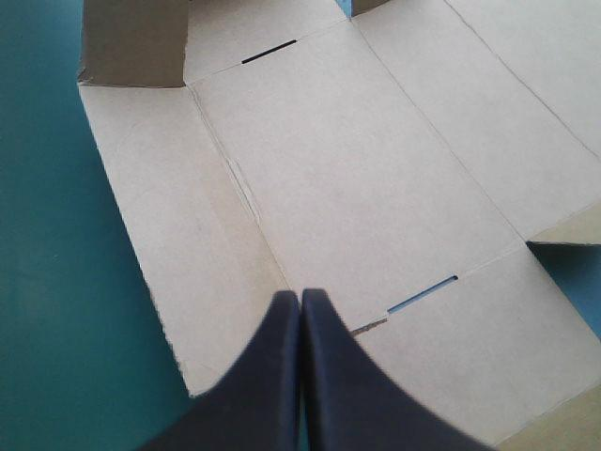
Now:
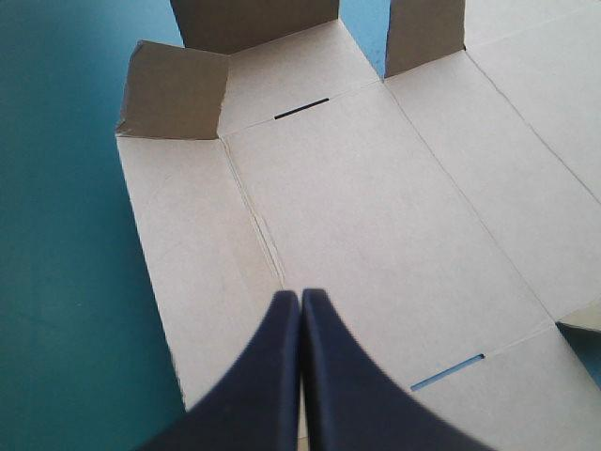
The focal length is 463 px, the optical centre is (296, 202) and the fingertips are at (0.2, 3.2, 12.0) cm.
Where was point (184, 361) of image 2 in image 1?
[162, 293]
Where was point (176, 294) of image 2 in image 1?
[151, 235]
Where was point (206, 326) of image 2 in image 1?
[183, 264]
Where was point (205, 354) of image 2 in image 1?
[184, 290]
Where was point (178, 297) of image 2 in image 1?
[154, 237]
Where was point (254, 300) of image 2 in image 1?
[231, 239]
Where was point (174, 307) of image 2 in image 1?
[150, 247]
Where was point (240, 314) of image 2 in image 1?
[217, 251]
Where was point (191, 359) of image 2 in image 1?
[169, 292]
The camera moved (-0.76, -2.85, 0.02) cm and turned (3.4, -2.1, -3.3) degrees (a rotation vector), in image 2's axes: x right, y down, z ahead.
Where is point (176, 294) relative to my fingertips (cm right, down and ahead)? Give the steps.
In image 1: (151, 235)
Lens distortion: small
Without the rotation = (151, 235) rotated by (-3.4, 2.1, 3.3) degrees = (166, 254)
Parallax in y = 254 - 294 = -40 px
Pixels from centre = 254 - 202 = 52 px
Depth = (focal length · move down - pixels from centre · move ahead) / parallax = (463 · (-2.85) - 52 · 0.02) / (-40) = (-1319.55 - 1.04) / (-40) = -1320.59 / (-40) = 33.0 cm
Right of the camera = (x - centre x) · depth / focal length = (176 - 296) · 33.0 / 463 = -8.6 cm
Down from the camera = (y - centre y) · depth / focal length = (294 - 202) · 33.0 / 463 = 6.6 cm
From the fingertips = (right, down, depth) - fingertips = (-8.6, 6.6, 33.0) - (0.2, 3.2, 12.0) = (-8.8, 3.4, 21.0) cm
Between the fingers? no
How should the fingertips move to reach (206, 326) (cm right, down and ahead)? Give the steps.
In image 1: (183, 264)
Lens distortion: small
Without the rotation = (183, 264) rotated by (-3.4, 2.1, 3.3) degrees = (196, 285)
Parallax in y = 285 - 326 = -41 px
Pixels from centre = 285 - 202 = 83 px
Depth = (focal length · move down - pixels from centre · move ahead) / parallax = (463 · (-2.85) - 83 · 0.02) / (-41) = (-1319.55 - 1.66) / (-41) = -1321.21 / (-41) = 32.2 cm
Right of the camera = (x - centre x) · depth / focal length = (206 - 296) · 32.2 / 463 = -6.3 cm
Down from the camera = (y - centre y) · depth / focal length = (326 - 202) · 32.2 / 463 = 8.6 cm
From the fingertips = (right, down, depth) - fingertips = (-6.3, 8.6, 32.2) - (0.2, 3.2, 12.0) = (-6.5, 5.4, 20.2) cm
Between the fingers? no
